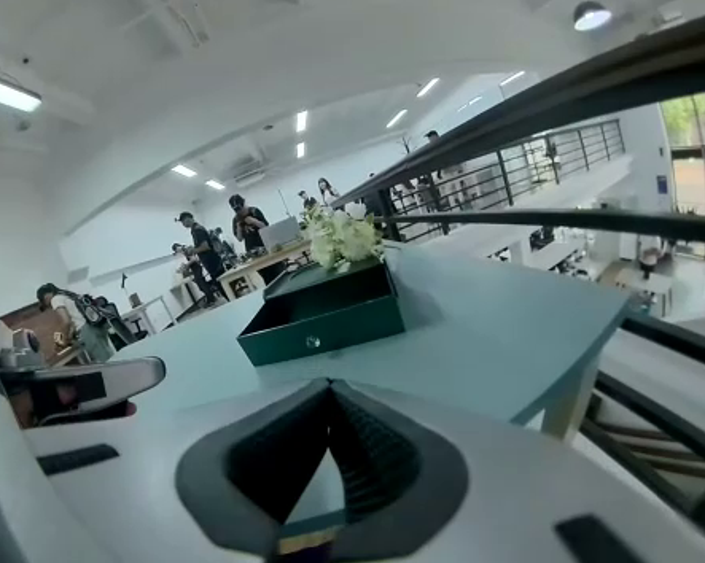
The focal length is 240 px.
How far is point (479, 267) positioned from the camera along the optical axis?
394 mm

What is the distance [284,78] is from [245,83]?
0.425 m

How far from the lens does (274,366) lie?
0.328 metres

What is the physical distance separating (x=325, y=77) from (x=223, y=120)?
1235 mm

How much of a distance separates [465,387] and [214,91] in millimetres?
3169

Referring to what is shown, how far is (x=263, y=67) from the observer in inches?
76.93

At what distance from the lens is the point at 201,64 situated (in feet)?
5.715

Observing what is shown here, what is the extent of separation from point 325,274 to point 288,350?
16.5 centimetres

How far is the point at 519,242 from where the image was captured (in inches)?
121.12

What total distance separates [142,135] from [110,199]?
896 millimetres

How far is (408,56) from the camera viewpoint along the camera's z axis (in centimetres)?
225.4

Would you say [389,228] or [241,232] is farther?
[241,232]

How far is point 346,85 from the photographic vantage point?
2.243m

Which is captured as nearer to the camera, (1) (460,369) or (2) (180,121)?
(1) (460,369)

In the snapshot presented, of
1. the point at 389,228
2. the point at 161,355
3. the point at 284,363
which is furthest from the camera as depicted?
the point at 389,228

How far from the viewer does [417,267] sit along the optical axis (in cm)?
50.2

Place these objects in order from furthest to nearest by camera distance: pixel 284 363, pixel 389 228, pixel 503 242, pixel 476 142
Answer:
1. pixel 503 242
2. pixel 389 228
3. pixel 476 142
4. pixel 284 363

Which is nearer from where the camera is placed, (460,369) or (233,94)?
(460,369)

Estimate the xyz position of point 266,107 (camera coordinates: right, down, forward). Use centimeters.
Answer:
(-90.0, -189.0, 213.6)

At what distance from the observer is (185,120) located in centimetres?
194.2

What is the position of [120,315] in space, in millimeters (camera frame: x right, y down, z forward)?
(-3525, 586, 2732)

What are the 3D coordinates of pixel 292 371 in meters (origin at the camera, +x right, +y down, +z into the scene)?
(-0.079, 0.121, 0.305)

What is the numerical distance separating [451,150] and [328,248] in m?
0.403
